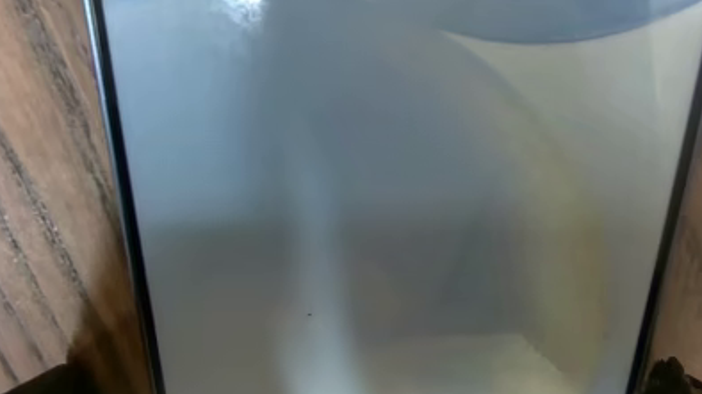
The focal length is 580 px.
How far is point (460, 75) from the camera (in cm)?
7.6
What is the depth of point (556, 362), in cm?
9.2
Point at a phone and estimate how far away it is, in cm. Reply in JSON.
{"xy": [405, 49], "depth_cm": 7.5}
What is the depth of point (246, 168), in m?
0.080
